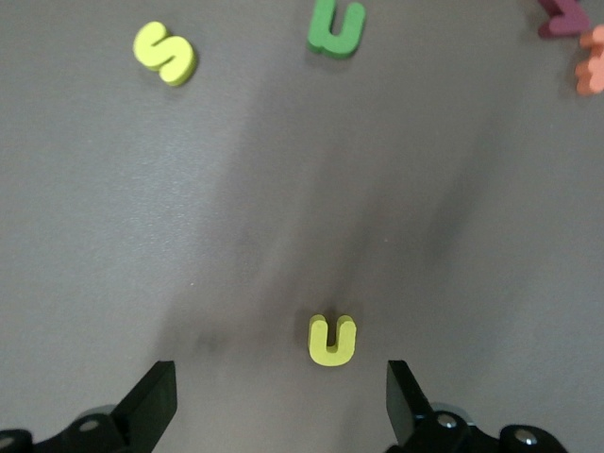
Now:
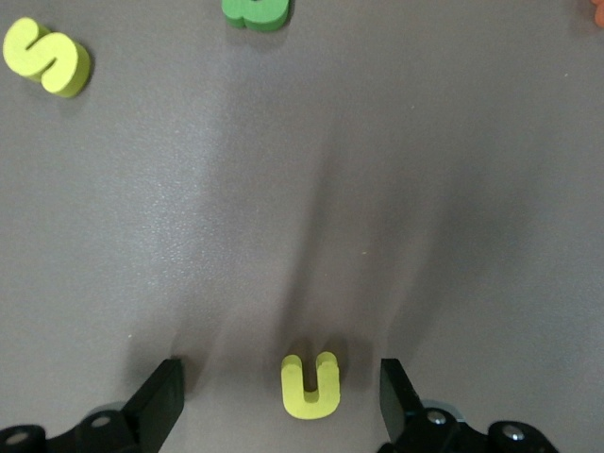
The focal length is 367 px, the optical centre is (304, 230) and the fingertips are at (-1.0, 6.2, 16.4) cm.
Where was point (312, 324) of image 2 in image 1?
[338, 293]
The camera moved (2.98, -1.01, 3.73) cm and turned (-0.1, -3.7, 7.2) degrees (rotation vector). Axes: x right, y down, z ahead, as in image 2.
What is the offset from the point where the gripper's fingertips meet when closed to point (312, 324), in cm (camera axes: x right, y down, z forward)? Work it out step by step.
Match in image 1: (338, 293)
Lens distortion: small
With the camera's turn undone = (338, 293) rotated by (0.1, 3.7, -7.2) degrees = (370, 287)
Shift in x = 370 - 312 = 58 px
Pixels from centre = 370 - 304 = 66 px
Depth = (focal length * move right - pixels from centre * move ahead) / shift = (367 * 2.98 - 66 * 3.73) / 58 = (1093.66 - 246.18) / 58 = 847.48 / 58 = 14.6 cm
Right of the camera = (x - centre x) * depth / focal length = (312 - 304) * 14.6 / 367 = 0.3 cm
Down from the camera = (y - centre y) * depth / focal length = (324 - 230) * 14.6 / 367 = 3.7 cm
Offset = (right, down, depth) - fingertips = (0.3, 3.7, 14.6) - (-1.0, 6.2, 16.4) = (1.3, -2.5, -1.8) cm
Would closing now pinch that exact spot? no
